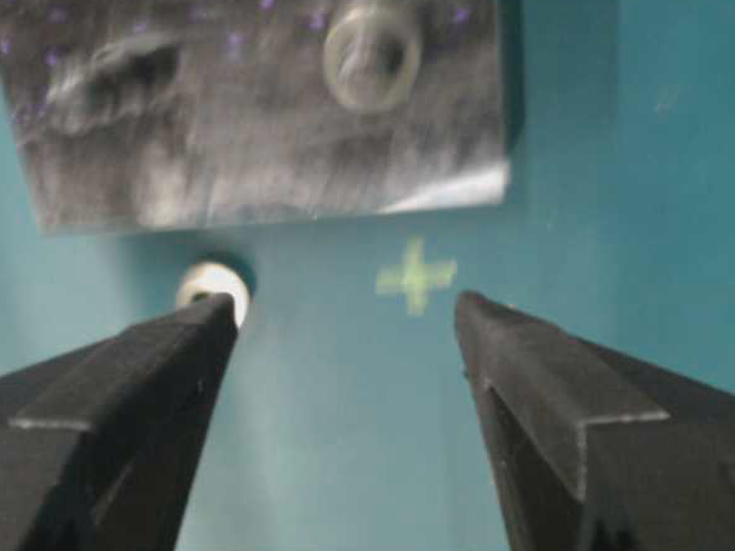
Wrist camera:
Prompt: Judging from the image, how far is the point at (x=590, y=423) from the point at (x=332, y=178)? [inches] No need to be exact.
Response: 7 inches

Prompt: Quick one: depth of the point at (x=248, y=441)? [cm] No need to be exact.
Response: 32 centimetres

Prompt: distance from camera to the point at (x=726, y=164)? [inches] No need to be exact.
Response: 11 inches

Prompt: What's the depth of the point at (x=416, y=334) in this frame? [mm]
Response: 298 millimetres

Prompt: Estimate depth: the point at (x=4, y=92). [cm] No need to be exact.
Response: 24 centimetres

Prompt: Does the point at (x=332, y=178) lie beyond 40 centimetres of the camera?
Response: no

